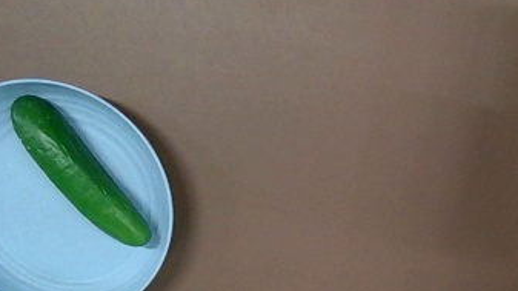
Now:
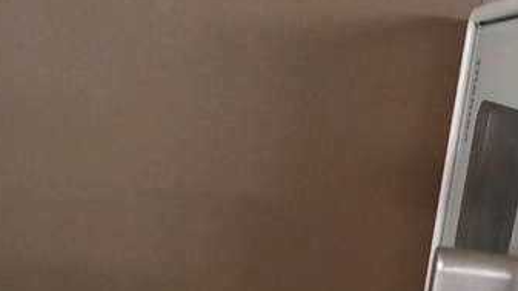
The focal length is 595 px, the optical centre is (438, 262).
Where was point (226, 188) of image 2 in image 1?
[469, 101]
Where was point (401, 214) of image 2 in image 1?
out of view
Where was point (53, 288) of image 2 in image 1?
[359, 153]
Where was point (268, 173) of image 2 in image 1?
[494, 94]
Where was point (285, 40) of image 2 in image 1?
[516, 16]
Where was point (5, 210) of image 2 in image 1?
[345, 102]
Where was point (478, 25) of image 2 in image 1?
out of view
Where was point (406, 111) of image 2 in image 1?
out of view
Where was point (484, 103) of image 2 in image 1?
out of view
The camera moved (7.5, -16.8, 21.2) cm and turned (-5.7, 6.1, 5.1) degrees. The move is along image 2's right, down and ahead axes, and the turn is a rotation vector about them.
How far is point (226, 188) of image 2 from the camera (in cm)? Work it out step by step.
Same point in image 1: (469, 101)
Lens distortion: small
Corrected for the turn = (469, 101) rotated by (5.7, -6.1, -5.1) degrees = (388, 36)
Shift in x = 388 - 226 = 162 px
Pixels from centre = 388 - 438 = -50 px
Depth = (focal length · move right - pixels from centre · move ahead) / shift = (595 · 7.5 - (-50) · 21.2) / 162 = (4462.5 - (-1060)) / 162 = 5522.5 / 162 = 34.1 cm
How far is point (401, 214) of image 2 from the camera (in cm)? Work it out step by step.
Same point in image 1: out of view, so can't triangulate
Estimated depth ≈ 36.2 cm
